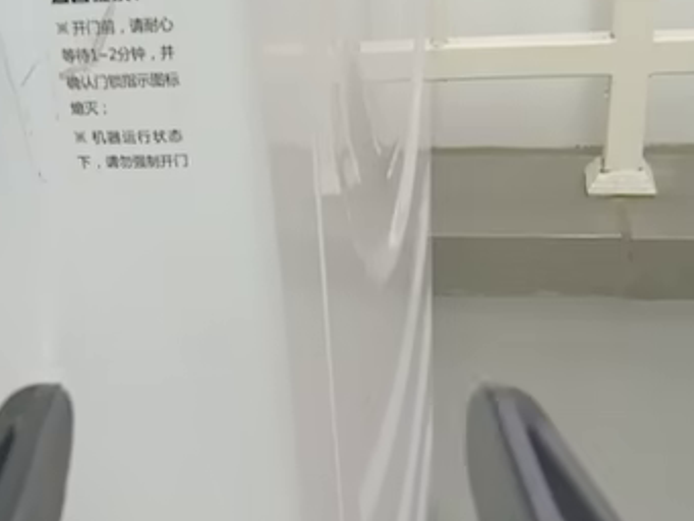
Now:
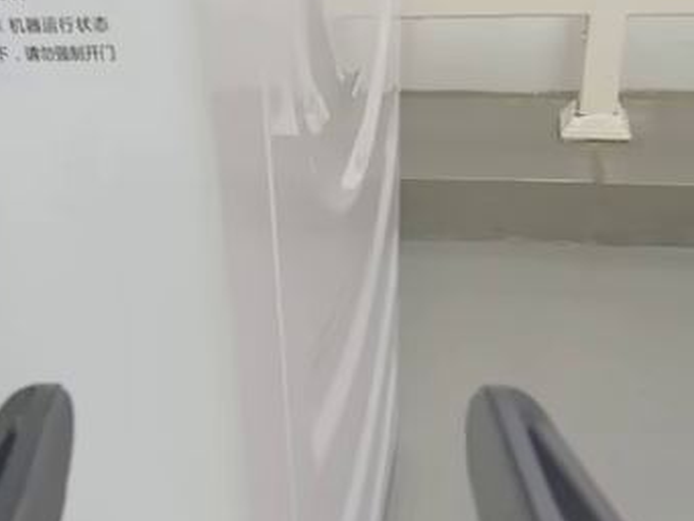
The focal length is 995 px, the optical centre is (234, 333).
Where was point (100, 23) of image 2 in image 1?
[174, 135]
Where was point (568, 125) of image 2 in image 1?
[594, 181]
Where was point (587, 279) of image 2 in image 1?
[617, 333]
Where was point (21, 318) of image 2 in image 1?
[95, 397]
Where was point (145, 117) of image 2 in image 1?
[214, 216]
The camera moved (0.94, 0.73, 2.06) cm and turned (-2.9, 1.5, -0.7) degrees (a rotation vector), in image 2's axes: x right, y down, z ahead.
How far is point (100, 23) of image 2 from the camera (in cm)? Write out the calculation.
In image 1: (174, 135)
Lens distortion: small
With the camera's turn undone = (174, 135) rotated by (2.9, -1.5, 0.7) degrees = (150, 81)
Parallax in y = 81 − 23 = 58 px
Pixels from centre = 81 − 333 = -252 px
Depth = (focal length × move down − pixels from centre × move ahead) ÷ parallax = (995 × 0.73 − (-252) × 2.06) ÷ 58 = (726.35 − (-519.12)) ÷ 58 = 1245.47 ÷ 58 = 21.5 cm
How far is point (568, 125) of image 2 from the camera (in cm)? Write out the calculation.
In image 1: (594, 181)
Lens distortion: small
With the camera's turn undone = (594, 181) rotated by (2.9, -1.5, 0.7) degrees = (570, 135)
Parallax in y = 135 − 125 = 10 px
Pixels from centre = 135 − 333 = -198 px
Depth = (focal length × move down − pixels from centre × move ahead) ÷ parallax = (995 × 0.73 − (-198) × 2.06) ÷ 10 = (726.35 − (-407.88)) ÷ 10 = 1134.23 ÷ 10 = 113.4 cm
